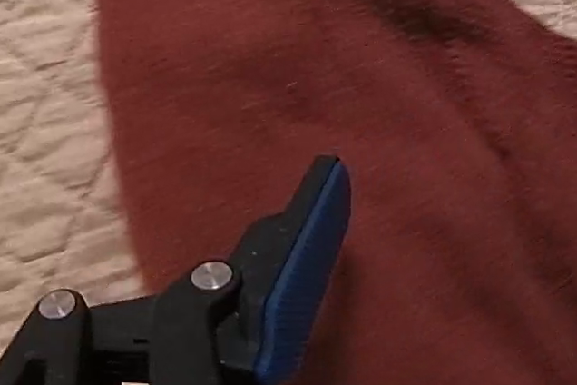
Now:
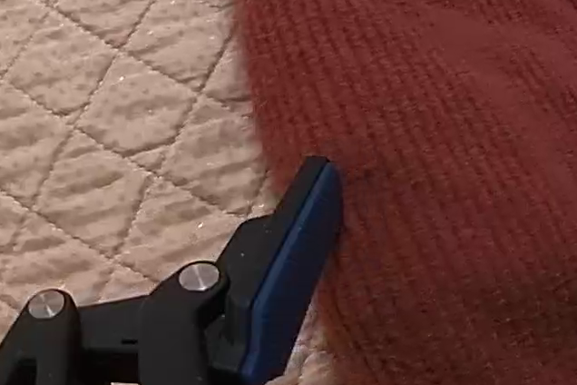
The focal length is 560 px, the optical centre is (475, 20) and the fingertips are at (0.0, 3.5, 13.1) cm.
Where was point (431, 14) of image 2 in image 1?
[291, 135]
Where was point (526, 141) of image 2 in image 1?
[386, 278]
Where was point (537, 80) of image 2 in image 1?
[403, 204]
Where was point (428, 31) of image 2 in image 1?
[286, 156]
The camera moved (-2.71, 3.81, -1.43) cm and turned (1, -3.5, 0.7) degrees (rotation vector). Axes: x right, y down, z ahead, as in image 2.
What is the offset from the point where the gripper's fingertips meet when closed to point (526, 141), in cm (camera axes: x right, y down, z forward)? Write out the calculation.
Same point in image 1: (386, 278)
Lens distortion: too large to triangulate
Depth: about 14.4 cm
Right of the camera = (x - centre x) * depth / focal length = (526 - 475) * 14.4 / 560 = 1.3 cm
Down from the camera = (y - centre y) * depth / focal length = (141 - 20) * 14.4 / 560 = 3.1 cm
From the fingertips = (right, down, depth) - fingertips = (1.3, 3.1, 14.4) - (0.0, 3.5, 13.1) = (1.3, -0.4, 1.3) cm
Would the fingertips close on that exact spot? maybe
